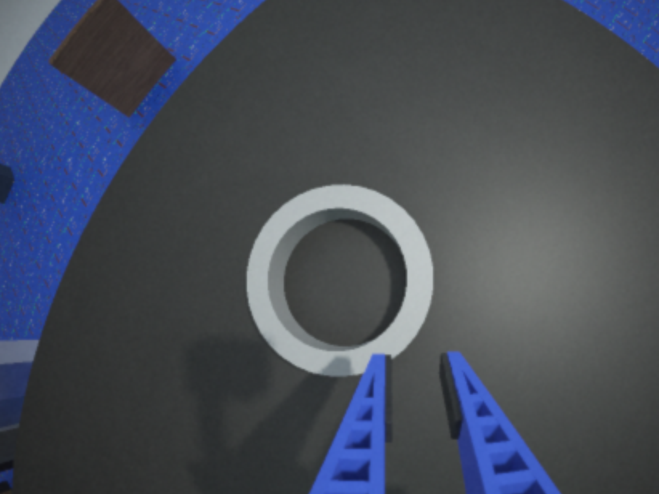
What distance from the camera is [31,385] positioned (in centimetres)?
27.5

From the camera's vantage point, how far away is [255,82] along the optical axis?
0.247m

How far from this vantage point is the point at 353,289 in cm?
20.1

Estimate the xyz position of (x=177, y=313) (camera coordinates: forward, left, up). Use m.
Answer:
(0.230, 0.110, -0.045)

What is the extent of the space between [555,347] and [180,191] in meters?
0.275

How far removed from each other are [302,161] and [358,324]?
0.362ft

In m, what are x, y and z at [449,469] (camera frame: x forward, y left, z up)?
(0.168, -0.068, -0.132)

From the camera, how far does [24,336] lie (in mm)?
1450

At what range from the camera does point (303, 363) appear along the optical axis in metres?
0.177

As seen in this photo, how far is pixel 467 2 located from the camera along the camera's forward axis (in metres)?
0.218

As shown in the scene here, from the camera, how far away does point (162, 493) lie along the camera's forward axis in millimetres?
213

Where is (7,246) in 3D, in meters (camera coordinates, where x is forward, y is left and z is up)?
(1.635, 2.174, 0.065)

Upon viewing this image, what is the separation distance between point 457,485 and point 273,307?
155 mm

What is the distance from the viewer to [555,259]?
6.84 inches

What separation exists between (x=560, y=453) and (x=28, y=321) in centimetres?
231.2

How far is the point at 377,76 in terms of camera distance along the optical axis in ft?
0.729

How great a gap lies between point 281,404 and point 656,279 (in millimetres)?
259
